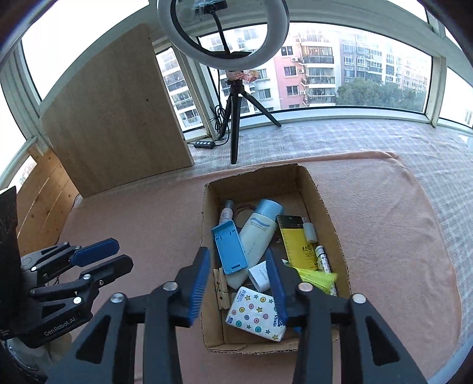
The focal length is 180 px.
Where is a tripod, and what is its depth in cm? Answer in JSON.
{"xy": [233, 118], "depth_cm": 38.2}
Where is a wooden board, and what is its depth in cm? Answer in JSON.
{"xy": [115, 118], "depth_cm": 36.6}
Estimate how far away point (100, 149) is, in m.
0.426
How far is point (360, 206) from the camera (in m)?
0.277
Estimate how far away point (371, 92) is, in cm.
39.8
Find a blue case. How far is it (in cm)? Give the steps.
Position in the image: (231, 250)
Edge pixels: (217, 250), (241, 243)
Apparent span = sqrt((241 - 217)**2 + (250 - 243)**2) = 25 px
True span ~ 3.7 cm
Depth = focal length * true span / apparent span = 180 * 3.7 / 25 = 26.6 cm
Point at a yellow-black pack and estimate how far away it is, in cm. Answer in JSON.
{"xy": [296, 242], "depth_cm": 25.3}
